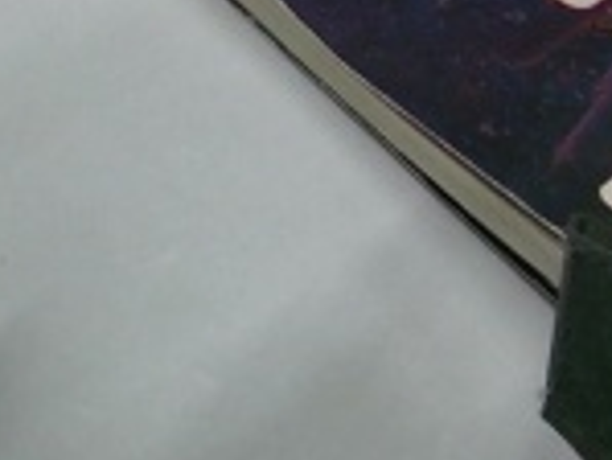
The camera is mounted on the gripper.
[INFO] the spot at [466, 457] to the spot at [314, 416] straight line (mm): 20
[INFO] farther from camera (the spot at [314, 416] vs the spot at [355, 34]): spot at [355, 34]
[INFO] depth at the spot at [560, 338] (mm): 97
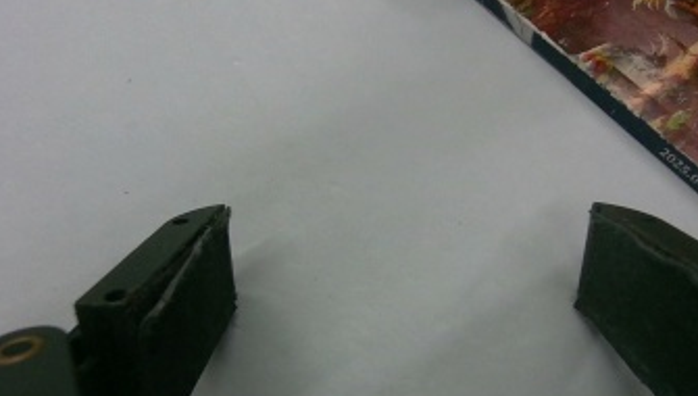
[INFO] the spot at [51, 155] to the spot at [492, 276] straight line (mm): 120
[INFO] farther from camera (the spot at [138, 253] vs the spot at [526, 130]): spot at [526, 130]
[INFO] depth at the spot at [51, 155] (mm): 126
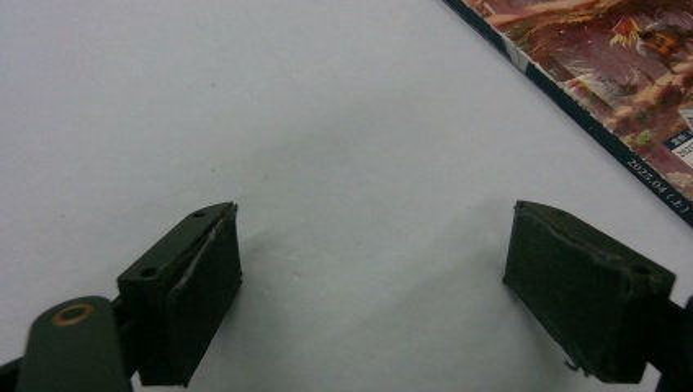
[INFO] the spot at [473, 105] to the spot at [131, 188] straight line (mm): 123
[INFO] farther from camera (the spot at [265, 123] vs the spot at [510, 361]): spot at [265, 123]
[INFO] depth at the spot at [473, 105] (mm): 132
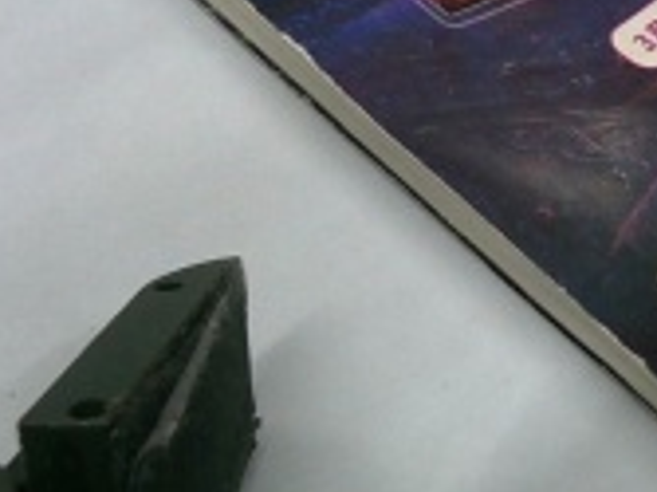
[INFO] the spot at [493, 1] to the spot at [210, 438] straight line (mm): 91
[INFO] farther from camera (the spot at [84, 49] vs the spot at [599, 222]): spot at [84, 49]
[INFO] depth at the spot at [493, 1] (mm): 140
